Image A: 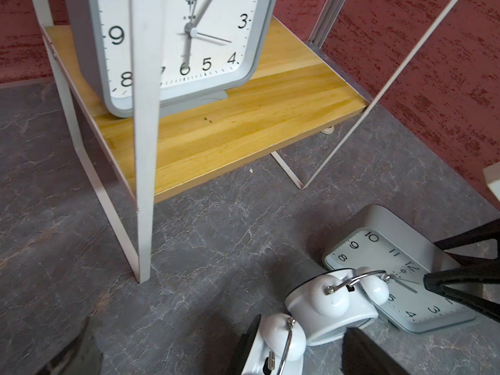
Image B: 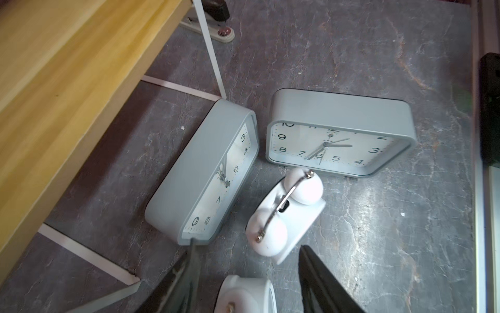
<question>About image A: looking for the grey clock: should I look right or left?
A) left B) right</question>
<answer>B</answer>
